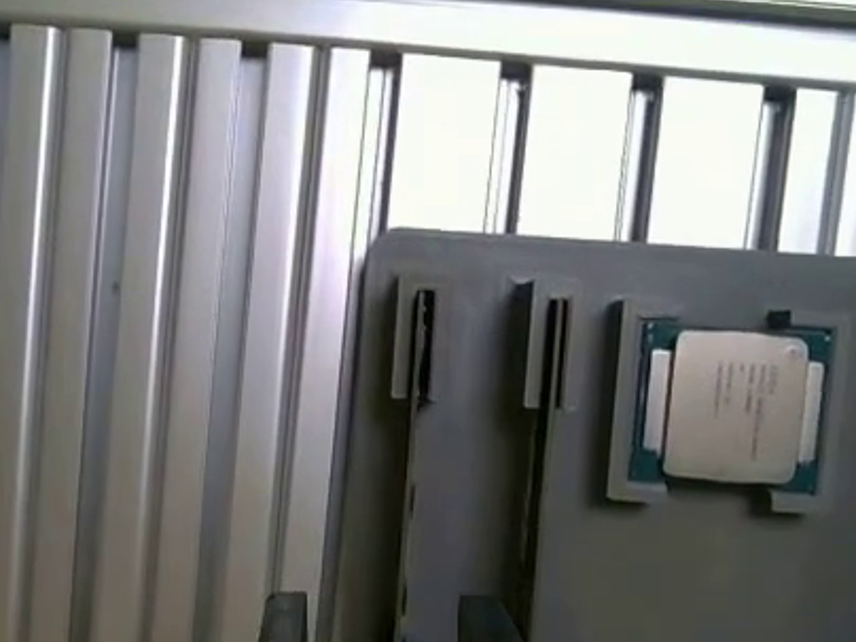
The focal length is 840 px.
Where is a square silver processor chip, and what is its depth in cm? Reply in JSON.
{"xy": [738, 382], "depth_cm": 23.1}
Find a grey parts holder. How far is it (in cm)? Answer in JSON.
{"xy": [484, 435], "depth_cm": 24.9}
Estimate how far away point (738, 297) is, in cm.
24.4
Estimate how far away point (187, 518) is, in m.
0.260
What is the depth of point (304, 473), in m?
0.257
